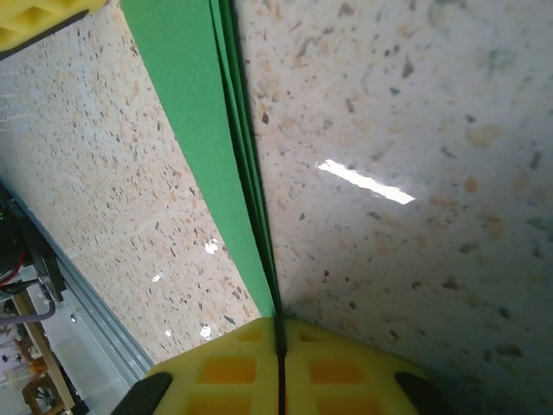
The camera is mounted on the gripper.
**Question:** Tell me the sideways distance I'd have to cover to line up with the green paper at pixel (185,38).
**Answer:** 0.9 in to the left

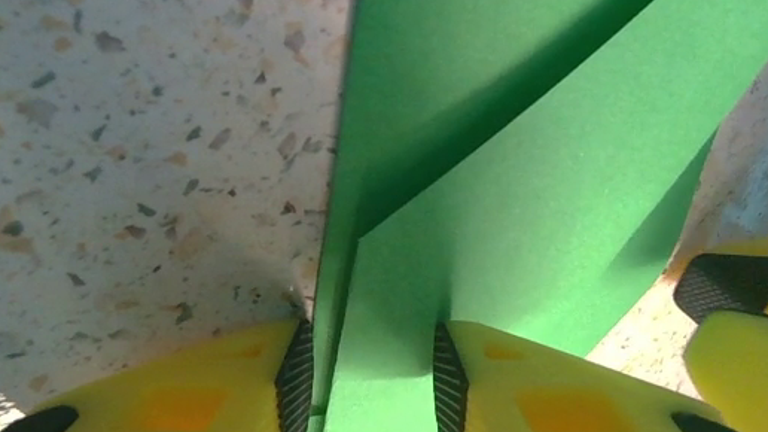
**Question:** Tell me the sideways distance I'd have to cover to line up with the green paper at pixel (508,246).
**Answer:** 0.9 in to the right

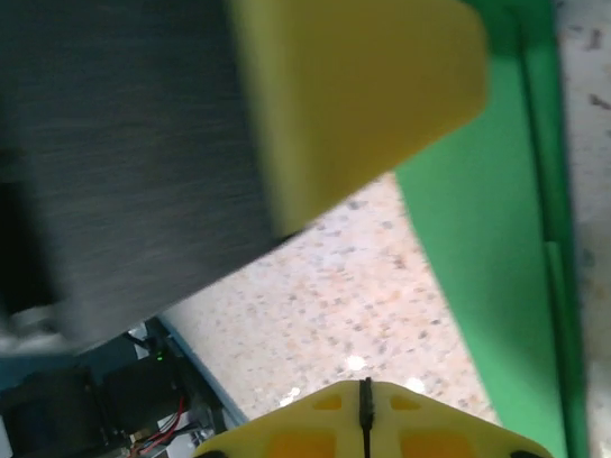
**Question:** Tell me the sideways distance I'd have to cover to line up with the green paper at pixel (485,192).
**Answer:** 1.0 in to the right

